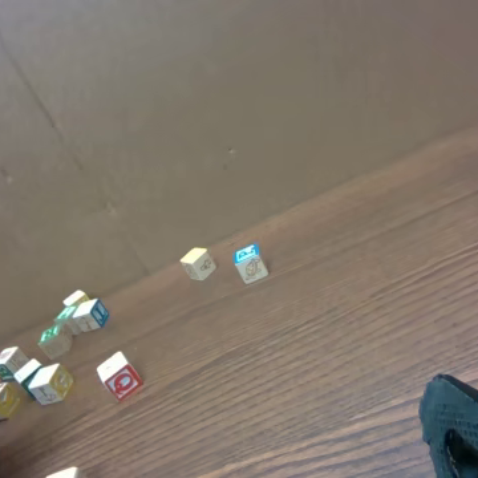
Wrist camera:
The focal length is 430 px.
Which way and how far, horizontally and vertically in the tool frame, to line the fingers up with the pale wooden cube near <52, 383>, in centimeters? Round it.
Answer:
Left 18 cm, down 27 cm.
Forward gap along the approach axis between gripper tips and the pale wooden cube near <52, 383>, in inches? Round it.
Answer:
About 11 in.
